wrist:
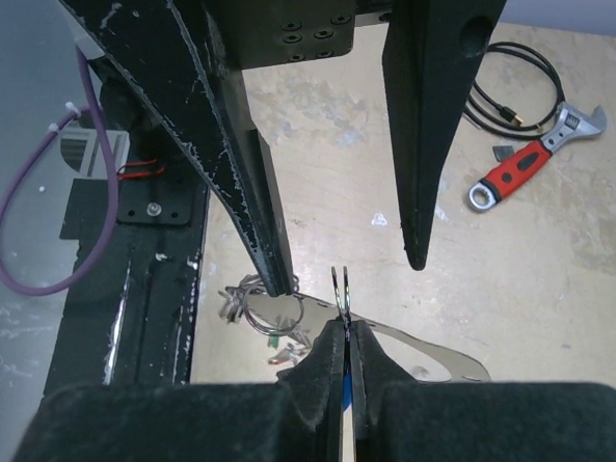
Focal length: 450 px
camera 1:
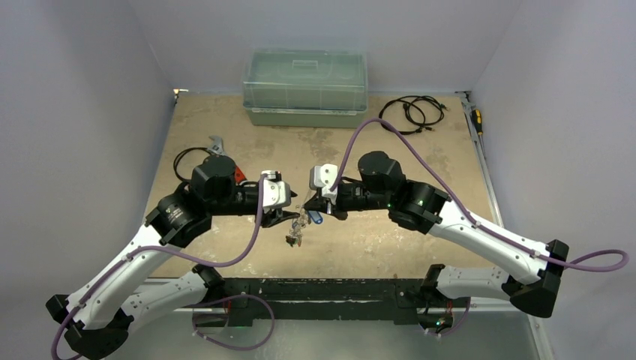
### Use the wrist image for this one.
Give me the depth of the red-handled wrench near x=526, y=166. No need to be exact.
Looks like 512 millimetres.

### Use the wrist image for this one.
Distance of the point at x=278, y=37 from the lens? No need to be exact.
Its depth is about 141 millimetres.

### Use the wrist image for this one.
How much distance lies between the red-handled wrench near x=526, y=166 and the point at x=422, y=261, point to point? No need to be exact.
439 millimetres or so.

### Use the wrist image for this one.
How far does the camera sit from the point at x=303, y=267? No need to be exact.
Around 457 millimetres.

